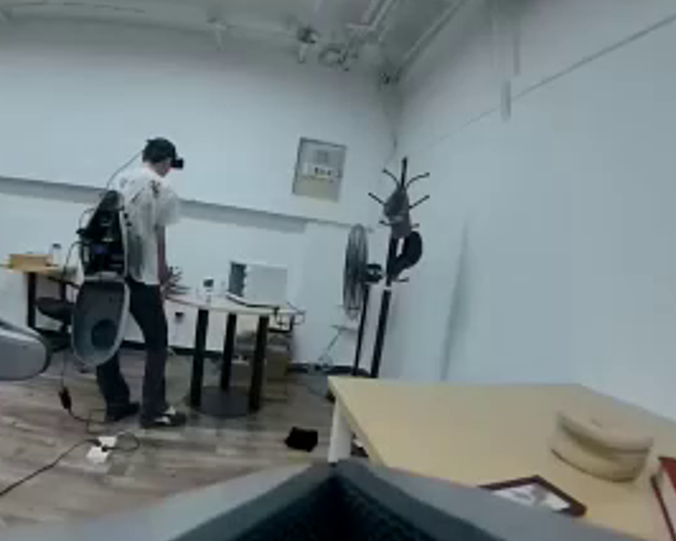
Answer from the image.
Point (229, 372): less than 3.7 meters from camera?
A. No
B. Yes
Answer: B.
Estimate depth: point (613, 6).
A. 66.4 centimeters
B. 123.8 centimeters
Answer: B.
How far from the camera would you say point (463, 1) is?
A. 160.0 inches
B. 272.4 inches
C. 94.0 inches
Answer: C.
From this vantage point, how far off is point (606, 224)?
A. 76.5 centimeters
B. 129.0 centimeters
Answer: B.
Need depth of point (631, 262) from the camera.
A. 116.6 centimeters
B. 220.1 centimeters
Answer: A.
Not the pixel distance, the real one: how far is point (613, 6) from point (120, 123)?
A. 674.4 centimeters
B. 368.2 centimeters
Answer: B.
